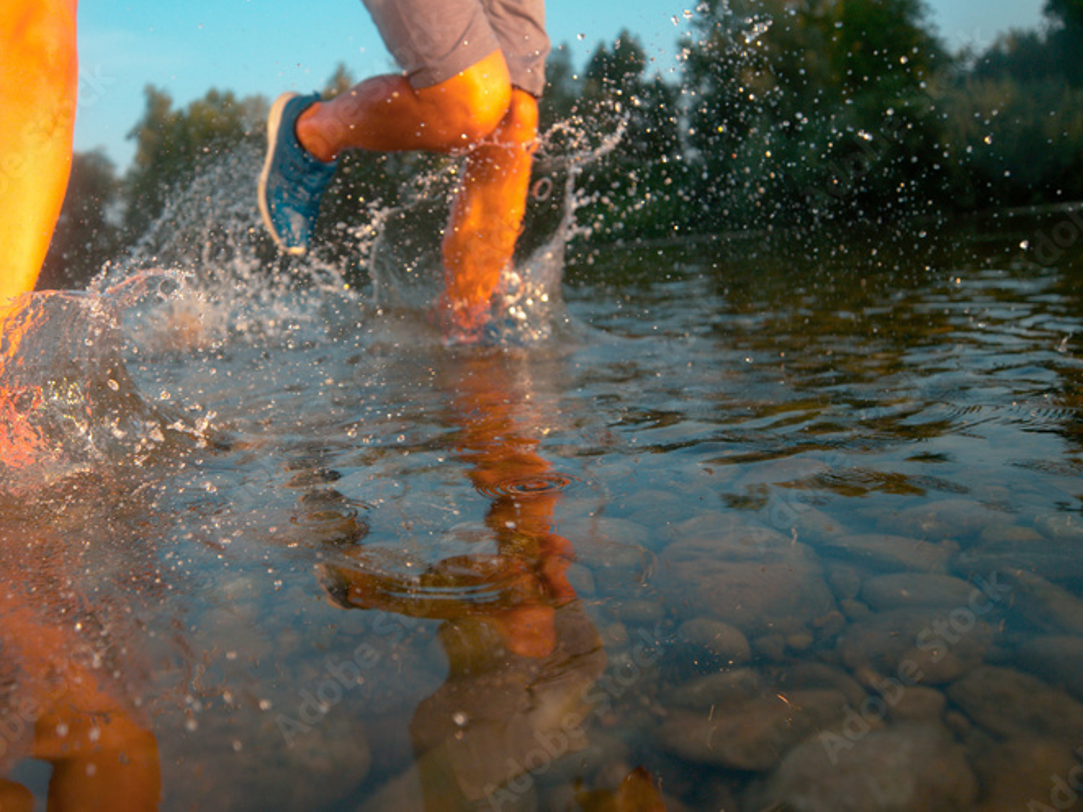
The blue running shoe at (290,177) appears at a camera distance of 1.87m.
